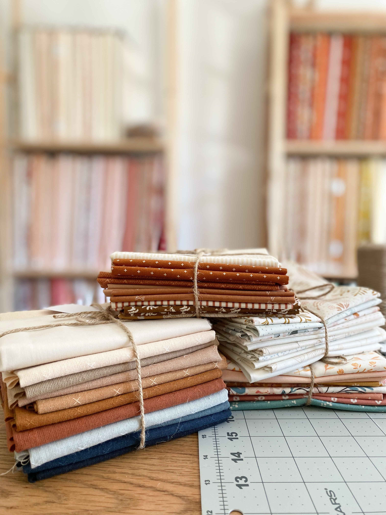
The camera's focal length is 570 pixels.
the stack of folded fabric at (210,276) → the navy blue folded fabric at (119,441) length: 0.146 meters
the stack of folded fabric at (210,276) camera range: 0.469 meters
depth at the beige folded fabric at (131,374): 0.433 meters
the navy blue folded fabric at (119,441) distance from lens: 0.424 meters
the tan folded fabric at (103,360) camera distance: 0.419 meters
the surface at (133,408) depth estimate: 0.427 meters
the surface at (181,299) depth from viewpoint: 0.468 meters
